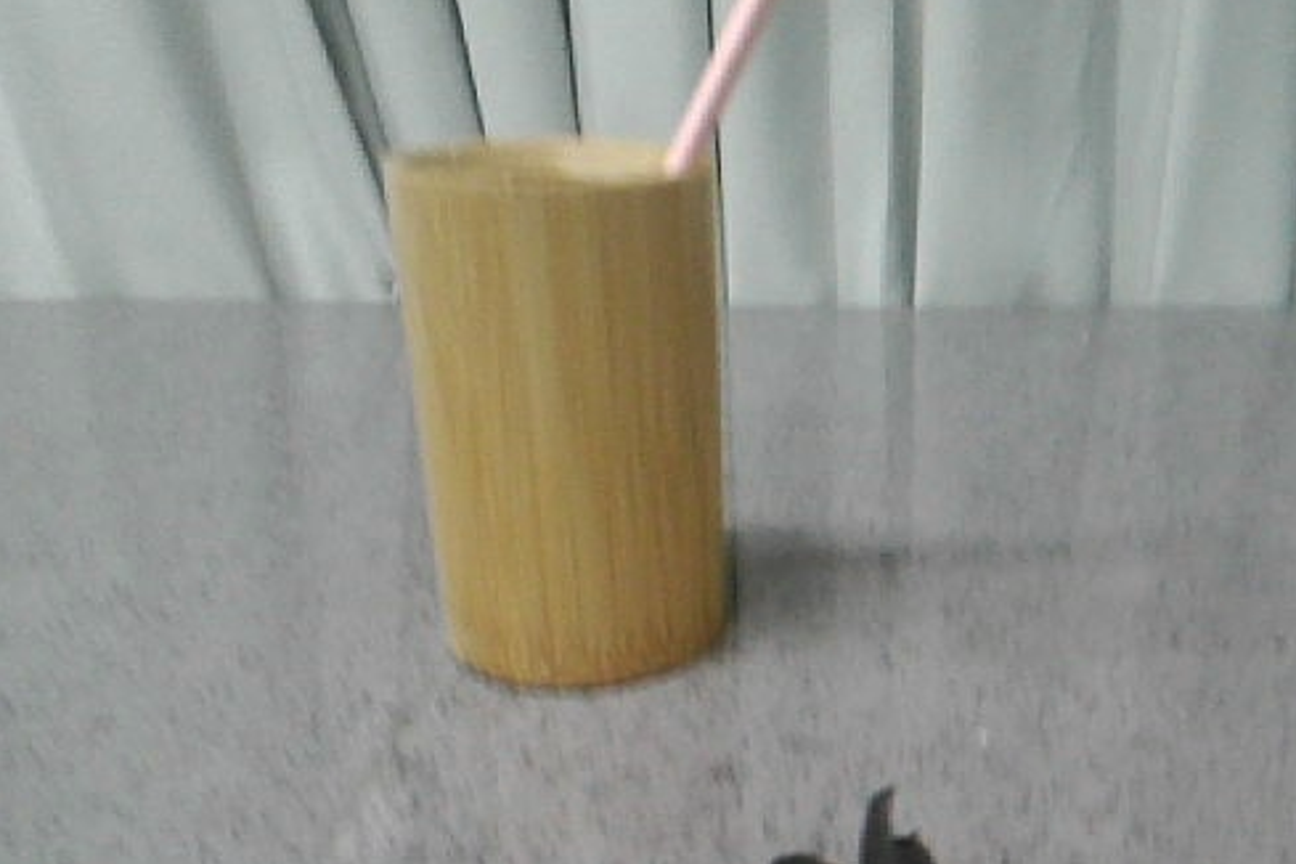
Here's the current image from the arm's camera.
<question>What would you say the width of the holder is?</question>
<answer>3.0 in</answer>
<question>Please estimate how far the holder at (560,412) lies from the chopstick at (722,78).</question>
<answer>3.6 in</answer>
<question>Actual length of the holder, please.</question>
<answer>5.9 in</answer>
